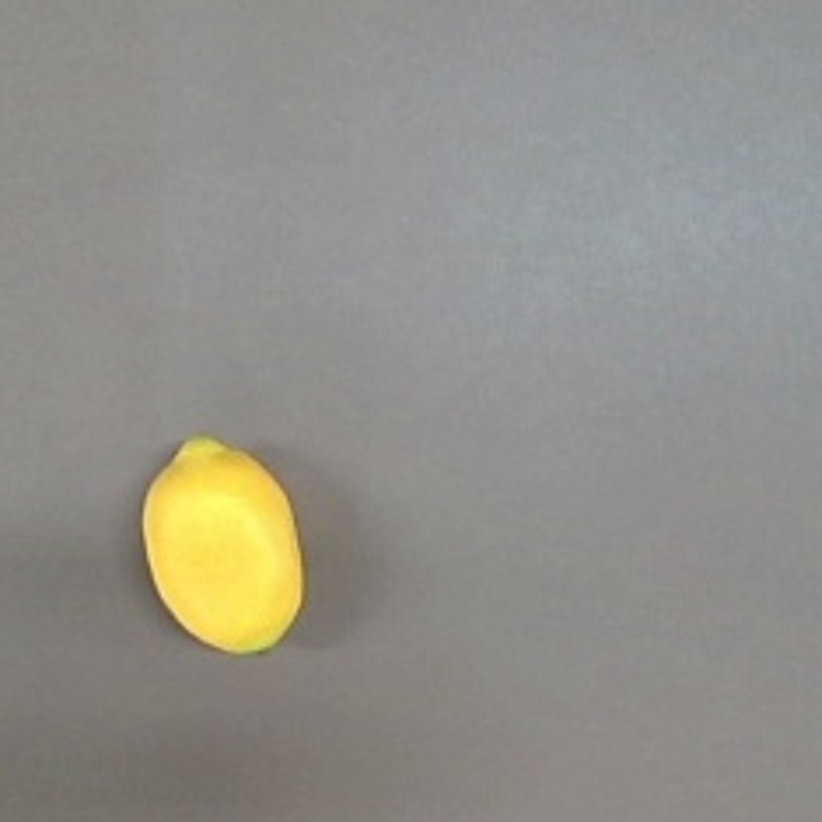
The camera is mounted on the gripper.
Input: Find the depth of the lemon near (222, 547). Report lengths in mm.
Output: ~544 mm
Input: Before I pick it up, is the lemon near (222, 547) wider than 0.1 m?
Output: No
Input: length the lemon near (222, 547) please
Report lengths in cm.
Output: ~9.0 cm
